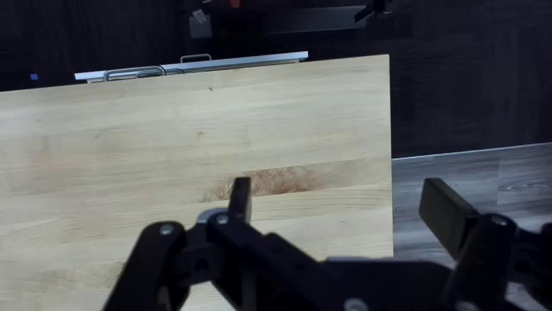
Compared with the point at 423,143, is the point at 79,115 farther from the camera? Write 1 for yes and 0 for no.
0
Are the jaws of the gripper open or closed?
Open
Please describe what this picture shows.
The picture shows a robot gripper above a bare, light-coloured tabletop, with metal handles along its far edge and a dark floor beyond.
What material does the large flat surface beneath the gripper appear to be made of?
It appears to be made of wood.
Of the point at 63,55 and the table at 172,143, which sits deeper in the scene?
The point at 63,55 sits farther back.
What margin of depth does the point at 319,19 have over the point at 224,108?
It's 77.5 cm deeper.
